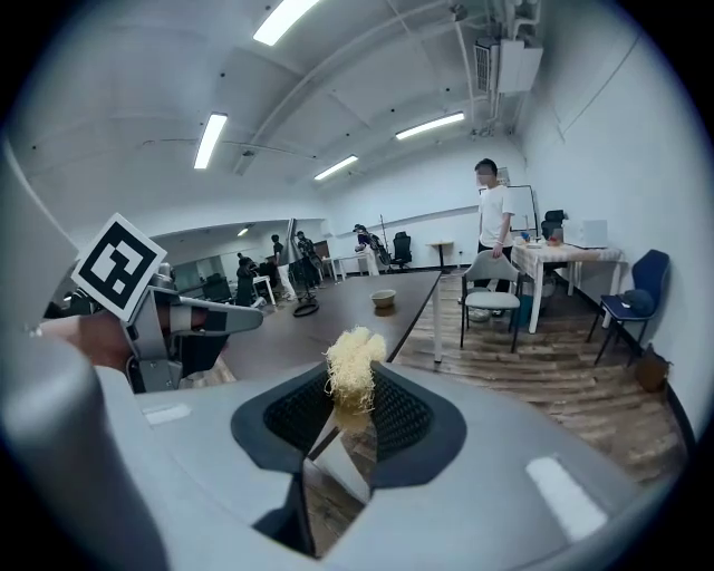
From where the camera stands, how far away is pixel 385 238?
180.08 inches

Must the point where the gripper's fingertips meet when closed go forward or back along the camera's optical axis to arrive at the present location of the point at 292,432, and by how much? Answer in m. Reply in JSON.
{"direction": "back", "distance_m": 0.045}

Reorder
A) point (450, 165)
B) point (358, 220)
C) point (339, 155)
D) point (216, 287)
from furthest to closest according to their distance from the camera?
point (358, 220) > point (339, 155) > point (450, 165) > point (216, 287)

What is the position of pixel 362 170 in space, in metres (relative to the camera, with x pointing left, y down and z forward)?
(-0.197, -3.060, 4.186)

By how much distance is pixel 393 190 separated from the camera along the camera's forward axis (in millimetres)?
4030

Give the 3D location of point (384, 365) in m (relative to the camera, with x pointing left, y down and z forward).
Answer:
(-0.017, 0.048, 0.090)

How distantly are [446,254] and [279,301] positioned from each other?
4.384 m

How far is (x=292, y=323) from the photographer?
739 mm

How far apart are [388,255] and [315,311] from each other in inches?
137.58

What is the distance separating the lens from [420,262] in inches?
168.05

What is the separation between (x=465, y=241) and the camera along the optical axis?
11.517 ft

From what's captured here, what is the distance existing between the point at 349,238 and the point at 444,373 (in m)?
4.659

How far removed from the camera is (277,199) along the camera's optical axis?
405.4cm

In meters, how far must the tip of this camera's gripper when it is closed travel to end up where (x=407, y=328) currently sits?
0.449

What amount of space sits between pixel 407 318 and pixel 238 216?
4293 mm

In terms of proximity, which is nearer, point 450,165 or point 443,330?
point 443,330

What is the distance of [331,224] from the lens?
544.3cm

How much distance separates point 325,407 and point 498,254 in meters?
1.823

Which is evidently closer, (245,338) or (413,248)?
(245,338)

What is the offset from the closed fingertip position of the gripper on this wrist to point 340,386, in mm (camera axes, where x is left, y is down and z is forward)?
(1, 6, -21)

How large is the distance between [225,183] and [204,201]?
2.114ft

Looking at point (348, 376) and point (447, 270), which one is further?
point (447, 270)

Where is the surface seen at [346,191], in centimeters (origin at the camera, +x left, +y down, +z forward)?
(25.6, -270.5, 475.8)

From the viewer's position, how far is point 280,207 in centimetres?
416.3

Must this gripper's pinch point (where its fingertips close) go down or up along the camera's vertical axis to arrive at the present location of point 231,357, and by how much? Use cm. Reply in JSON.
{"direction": "down", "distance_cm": 23.1}

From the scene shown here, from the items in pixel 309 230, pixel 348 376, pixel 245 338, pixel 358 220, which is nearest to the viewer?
pixel 348 376

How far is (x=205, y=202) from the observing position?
8.799 feet
